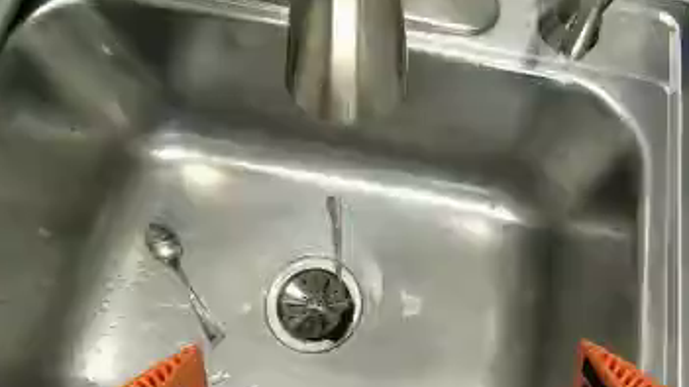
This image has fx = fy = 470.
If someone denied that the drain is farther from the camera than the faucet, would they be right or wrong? wrong
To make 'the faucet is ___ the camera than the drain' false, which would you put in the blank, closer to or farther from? farther from
